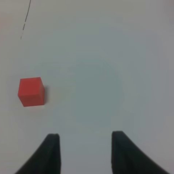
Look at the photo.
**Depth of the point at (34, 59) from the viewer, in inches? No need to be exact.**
That's 19 in.

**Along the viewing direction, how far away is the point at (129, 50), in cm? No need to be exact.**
Close to 49 cm.

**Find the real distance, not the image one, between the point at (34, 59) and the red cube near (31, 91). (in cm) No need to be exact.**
~13 cm

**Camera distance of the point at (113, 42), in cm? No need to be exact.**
Roughly 50 cm.

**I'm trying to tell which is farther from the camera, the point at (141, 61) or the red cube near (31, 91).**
The more distant is the point at (141, 61).

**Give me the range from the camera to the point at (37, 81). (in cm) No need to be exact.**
The depth is 39 cm.

